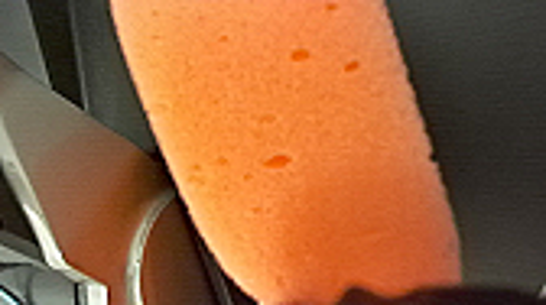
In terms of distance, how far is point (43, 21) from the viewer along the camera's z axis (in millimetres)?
301

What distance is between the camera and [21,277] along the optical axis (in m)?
0.188

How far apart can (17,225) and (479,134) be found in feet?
0.707

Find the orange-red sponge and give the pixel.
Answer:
(281,147)

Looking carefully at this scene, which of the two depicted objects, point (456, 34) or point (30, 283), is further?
point (30, 283)

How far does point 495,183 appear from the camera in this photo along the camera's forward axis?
0.133 metres

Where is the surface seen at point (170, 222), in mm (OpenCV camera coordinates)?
(-57, 40, 170)

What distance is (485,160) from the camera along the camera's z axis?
0.132 metres

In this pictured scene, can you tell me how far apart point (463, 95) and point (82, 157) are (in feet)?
0.620

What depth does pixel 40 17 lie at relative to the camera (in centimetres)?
29.8

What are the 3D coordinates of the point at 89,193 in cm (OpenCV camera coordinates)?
(-8.9, 1.9, 14.3)

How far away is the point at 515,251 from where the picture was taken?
5.32 inches

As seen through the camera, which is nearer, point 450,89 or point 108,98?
point 450,89

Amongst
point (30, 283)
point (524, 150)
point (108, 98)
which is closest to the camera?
point (524, 150)

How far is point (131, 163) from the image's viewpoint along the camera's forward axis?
0.162 meters

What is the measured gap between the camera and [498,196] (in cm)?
13.3

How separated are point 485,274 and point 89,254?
0.647 ft

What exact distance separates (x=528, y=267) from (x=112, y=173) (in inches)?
8.42
